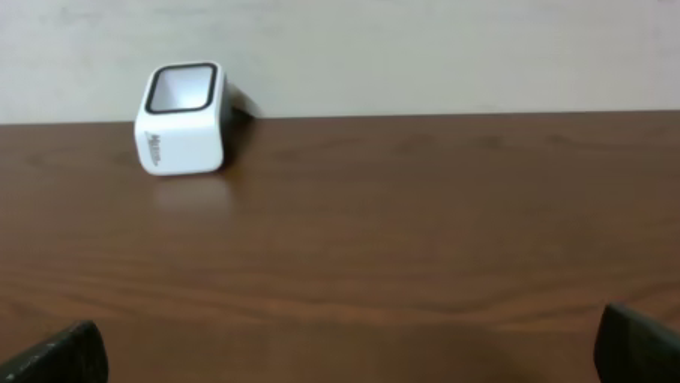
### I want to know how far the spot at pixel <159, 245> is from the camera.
0.414 m.

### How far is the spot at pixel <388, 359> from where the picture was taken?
0.301 m.

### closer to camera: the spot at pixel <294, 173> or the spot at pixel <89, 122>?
The spot at pixel <294, 173>.

